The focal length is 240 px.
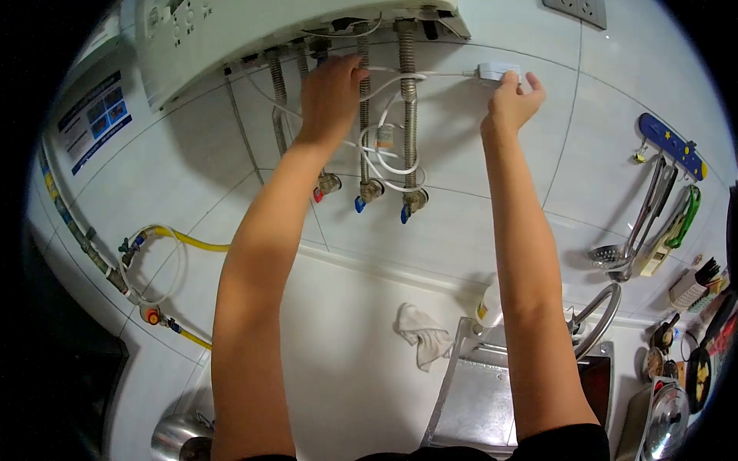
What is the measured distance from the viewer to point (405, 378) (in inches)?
22.82

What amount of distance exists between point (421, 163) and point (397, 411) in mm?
618

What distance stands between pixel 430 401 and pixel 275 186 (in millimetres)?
612

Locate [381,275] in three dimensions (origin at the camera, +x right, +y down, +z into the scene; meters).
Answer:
(-0.013, 0.117, 0.760)

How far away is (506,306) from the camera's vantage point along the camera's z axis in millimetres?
255

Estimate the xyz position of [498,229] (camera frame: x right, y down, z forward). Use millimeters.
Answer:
(138, -12, 265)

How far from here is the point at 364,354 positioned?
0.65m

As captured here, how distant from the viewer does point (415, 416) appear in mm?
488

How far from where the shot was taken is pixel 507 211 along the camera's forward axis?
24.3 centimetres

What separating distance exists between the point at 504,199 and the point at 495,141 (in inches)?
2.74

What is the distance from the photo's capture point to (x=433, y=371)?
1.857 ft

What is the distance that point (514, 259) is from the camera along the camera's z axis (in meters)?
0.24

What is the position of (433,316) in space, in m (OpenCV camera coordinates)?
(0.166, 0.271, 0.784)

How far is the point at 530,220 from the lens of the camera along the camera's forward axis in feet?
0.75

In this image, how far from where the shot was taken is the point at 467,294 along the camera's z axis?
0.69 meters
